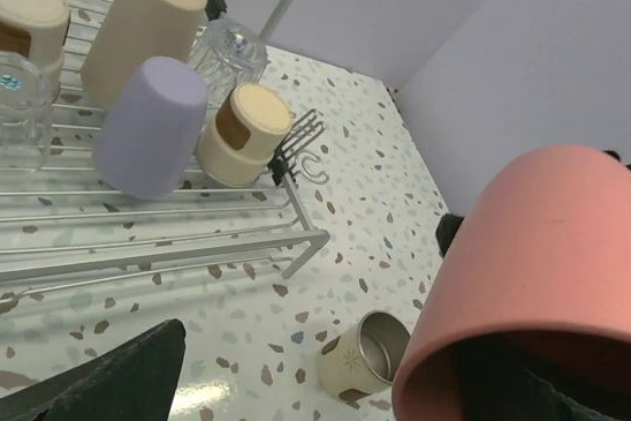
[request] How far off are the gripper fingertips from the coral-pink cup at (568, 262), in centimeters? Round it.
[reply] 8 centimeters
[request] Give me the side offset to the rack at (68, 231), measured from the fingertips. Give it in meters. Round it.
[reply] left by 0.23 meters
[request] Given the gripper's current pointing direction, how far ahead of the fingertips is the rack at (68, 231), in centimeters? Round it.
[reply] 20 centimeters
